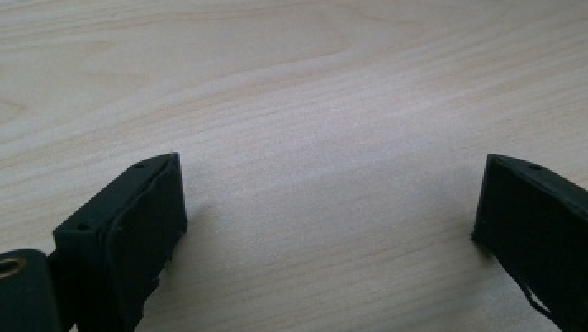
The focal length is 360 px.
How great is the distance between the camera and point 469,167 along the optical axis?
0.362ft

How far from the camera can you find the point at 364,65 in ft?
0.422

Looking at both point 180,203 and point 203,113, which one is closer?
point 180,203

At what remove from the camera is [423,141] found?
0.376ft

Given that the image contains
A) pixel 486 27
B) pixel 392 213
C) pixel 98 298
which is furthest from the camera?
pixel 486 27

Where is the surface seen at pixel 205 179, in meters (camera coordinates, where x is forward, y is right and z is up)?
(0.110, -0.027, -0.004)

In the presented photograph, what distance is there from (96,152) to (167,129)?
23 mm

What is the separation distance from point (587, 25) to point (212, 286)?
6.56 inches

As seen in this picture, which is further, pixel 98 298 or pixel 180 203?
pixel 180 203

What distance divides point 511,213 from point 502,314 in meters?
0.035

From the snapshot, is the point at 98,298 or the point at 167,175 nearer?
the point at 98,298

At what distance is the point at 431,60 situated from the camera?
0.424ft

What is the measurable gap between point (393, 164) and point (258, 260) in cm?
5.0

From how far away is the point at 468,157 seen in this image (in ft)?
0.367

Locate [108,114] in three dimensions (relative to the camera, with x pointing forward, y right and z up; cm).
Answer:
(12.1, -6.3, 1.7)

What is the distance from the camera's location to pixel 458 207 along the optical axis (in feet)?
0.343

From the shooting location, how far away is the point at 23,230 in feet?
0.343

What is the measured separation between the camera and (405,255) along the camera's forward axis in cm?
9.9

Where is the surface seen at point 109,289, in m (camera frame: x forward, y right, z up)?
(0.061, -0.031, -0.021)

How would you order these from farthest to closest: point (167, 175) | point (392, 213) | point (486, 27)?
1. point (486, 27)
2. point (392, 213)
3. point (167, 175)

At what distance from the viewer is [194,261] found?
0.100m

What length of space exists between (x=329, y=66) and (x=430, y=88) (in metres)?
0.036

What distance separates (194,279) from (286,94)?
0.066 metres
